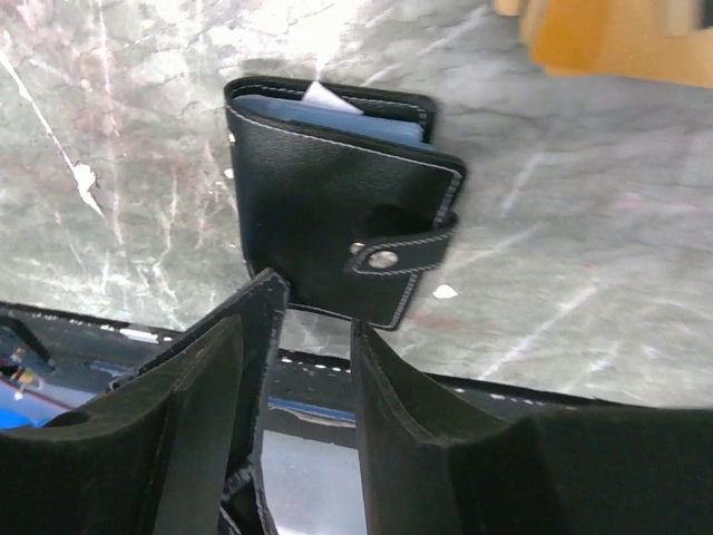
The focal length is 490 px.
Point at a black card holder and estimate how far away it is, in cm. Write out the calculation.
Position in the image: (347, 195)
Edges: (232, 159), (438, 265)
Apparent size = sqrt((438 - 232)^2 + (265 - 159)^2) = 232 px
Actual size: about 8.5 cm
Distance from the camera = focal length * actual size / apparent size = 490 * 8.5 / 232 = 18.0 cm
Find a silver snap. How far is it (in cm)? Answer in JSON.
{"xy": [383, 259], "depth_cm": 17.6}
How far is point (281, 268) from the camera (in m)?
0.21
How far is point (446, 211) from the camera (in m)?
0.17
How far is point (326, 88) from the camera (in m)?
0.16
